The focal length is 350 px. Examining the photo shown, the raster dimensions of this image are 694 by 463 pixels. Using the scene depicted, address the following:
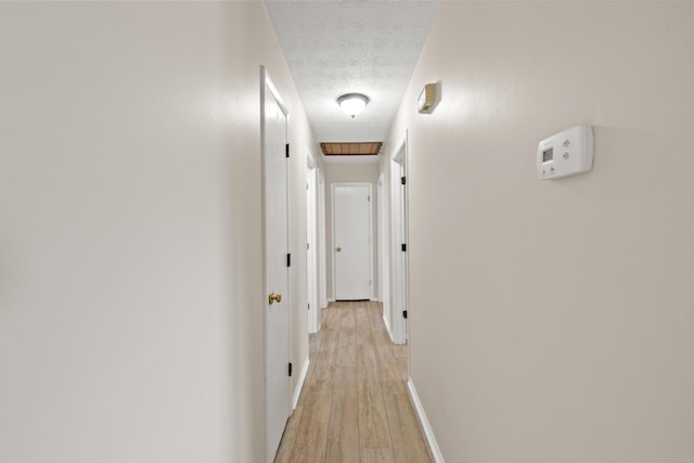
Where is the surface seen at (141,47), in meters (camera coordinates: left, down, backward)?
(0.43, -0.39, -0.74)

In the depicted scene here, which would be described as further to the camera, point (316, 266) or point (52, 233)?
point (316, 266)

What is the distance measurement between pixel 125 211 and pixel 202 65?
0.57 meters

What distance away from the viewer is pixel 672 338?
0.55 metres

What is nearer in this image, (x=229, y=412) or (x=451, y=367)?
(x=229, y=412)

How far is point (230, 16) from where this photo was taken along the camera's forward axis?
1293 millimetres

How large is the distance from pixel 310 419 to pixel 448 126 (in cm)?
208

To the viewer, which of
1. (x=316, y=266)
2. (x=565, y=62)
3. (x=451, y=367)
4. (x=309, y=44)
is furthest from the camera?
(x=316, y=266)

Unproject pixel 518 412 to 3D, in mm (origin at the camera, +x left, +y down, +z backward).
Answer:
(-518, 545, -1057)

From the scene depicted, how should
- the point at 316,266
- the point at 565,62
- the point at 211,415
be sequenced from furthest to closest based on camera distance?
1. the point at 316,266
2. the point at 211,415
3. the point at 565,62

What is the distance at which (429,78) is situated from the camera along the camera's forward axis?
7.03ft

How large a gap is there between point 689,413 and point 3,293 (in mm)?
990

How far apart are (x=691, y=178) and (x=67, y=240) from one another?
960mm

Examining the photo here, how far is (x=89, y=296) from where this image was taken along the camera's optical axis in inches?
23.7

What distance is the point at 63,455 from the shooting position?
1.79 ft

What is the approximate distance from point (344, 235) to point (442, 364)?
4.29 m

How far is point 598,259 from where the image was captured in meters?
0.71

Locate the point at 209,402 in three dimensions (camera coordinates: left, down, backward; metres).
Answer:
(0.43, 0.53, -1.09)

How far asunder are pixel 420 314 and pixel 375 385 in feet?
2.78

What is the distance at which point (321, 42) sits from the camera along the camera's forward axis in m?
2.19

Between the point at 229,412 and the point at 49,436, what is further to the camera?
the point at 229,412

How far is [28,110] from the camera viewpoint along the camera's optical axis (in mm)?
492

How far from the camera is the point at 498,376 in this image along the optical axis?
120 centimetres
